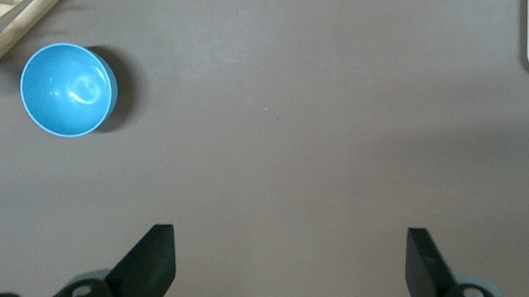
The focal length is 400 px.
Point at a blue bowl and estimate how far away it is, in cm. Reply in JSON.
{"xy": [67, 84], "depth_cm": 60.3}
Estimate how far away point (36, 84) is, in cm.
57.8
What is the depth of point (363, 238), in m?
0.622
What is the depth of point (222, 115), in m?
0.612
